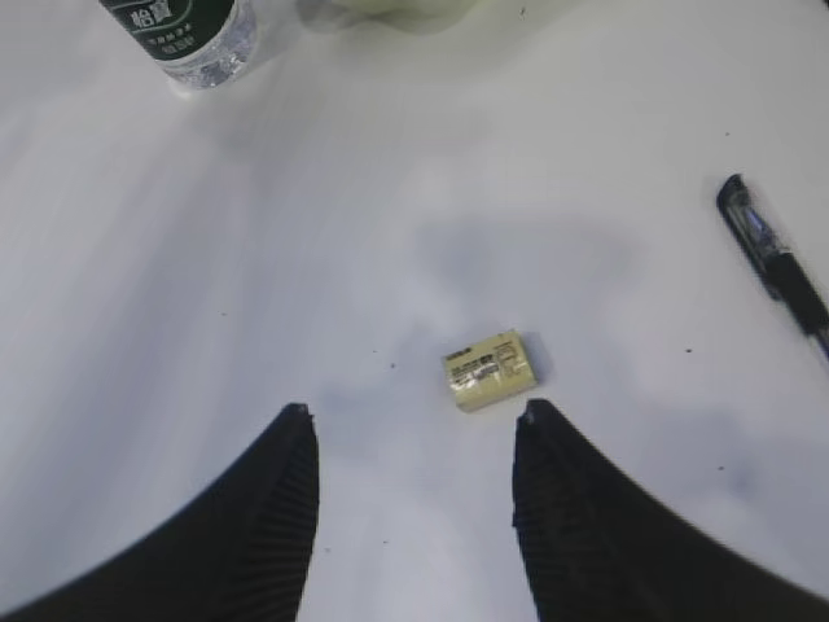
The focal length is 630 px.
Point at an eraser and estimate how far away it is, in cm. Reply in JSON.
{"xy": [490, 368], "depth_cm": 24.6}
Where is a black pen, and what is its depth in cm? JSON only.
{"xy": [777, 266], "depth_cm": 23.2}
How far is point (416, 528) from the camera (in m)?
0.24
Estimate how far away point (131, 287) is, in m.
0.34
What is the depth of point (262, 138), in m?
0.36
